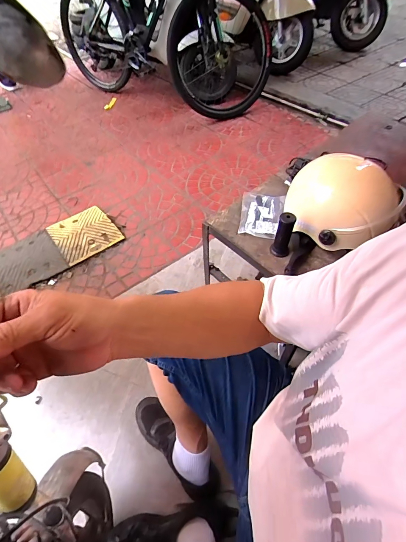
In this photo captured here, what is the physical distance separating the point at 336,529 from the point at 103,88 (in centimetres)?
284.0

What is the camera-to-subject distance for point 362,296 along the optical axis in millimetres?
296

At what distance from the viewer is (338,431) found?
0.924ft

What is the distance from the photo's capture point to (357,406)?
272 mm

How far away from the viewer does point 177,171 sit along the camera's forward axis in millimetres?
1589

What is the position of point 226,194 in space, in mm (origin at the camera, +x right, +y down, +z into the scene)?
(113, -363, 1445)

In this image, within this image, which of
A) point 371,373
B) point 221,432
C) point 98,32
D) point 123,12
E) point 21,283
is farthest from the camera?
point 98,32

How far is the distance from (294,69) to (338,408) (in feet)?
8.441

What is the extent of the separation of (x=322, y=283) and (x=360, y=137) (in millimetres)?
873

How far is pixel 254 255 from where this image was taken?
74.5 cm

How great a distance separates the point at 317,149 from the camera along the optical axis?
983 millimetres

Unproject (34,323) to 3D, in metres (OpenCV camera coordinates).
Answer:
(-0.138, 0.043, 0.251)

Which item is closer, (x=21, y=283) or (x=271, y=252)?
(x=271, y=252)

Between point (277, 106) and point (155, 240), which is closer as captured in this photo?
point (155, 240)

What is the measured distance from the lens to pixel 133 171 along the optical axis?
4.979 ft

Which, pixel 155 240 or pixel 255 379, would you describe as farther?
pixel 155 240

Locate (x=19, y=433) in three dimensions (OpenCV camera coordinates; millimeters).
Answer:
(-526, 465, 878)

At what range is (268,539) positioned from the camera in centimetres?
37.3

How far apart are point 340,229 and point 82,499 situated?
0.765 m

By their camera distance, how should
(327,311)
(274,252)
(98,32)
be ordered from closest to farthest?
(327,311) → (274,252) → (98,32)

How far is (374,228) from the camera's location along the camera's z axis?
634 mm

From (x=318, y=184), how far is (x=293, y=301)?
42.0cm

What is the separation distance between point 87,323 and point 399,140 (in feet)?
3.764
